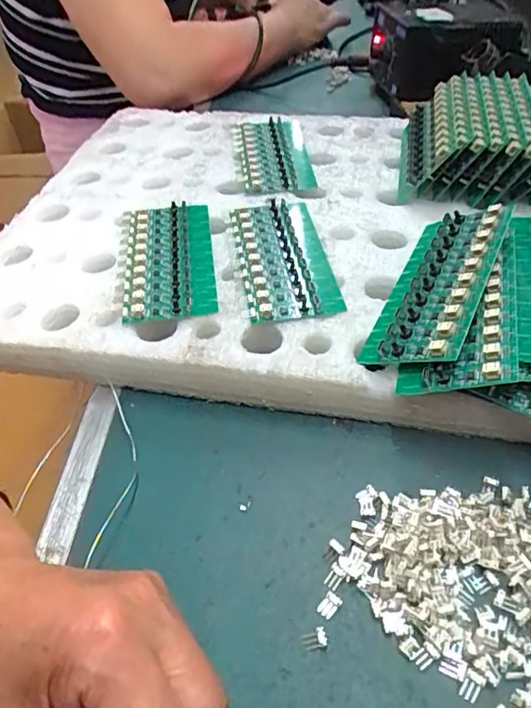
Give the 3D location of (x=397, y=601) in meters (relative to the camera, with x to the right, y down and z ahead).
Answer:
(0.060, 0.113, 0.252)

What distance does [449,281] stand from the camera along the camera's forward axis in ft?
1.082

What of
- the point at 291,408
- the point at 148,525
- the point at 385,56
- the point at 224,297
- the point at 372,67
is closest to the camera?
the point at 148,525

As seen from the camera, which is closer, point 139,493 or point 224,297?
point 139,493

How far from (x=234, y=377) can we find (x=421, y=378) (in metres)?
0.109

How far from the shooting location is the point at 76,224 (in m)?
0.455

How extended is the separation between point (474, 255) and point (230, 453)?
190 mm

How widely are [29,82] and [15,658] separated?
0.920 meters

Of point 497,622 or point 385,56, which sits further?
point 385,56

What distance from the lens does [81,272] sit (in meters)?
0.408

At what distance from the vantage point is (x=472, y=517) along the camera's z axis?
0.273 m

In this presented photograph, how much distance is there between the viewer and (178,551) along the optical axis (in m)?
0.285

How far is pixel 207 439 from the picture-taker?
0.333 m

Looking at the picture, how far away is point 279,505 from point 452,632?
0.330 ft

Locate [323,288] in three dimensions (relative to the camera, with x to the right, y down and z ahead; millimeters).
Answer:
(39, -44, 371)

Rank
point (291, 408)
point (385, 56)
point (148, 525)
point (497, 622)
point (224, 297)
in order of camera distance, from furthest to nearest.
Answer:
point (385, 56), point (224, 297), point (291, 408), point (148, 525), point (497, 622)

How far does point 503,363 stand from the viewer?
0.910 feet

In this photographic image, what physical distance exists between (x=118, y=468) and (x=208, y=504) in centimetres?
6.1

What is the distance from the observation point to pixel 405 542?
26.6 cm

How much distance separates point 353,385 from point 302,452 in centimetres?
5.0

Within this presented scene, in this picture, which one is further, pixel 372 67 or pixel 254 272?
pixel 372 67

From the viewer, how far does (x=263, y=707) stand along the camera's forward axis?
232 mm

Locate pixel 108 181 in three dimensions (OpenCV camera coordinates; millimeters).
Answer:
(-144, -157, 501)
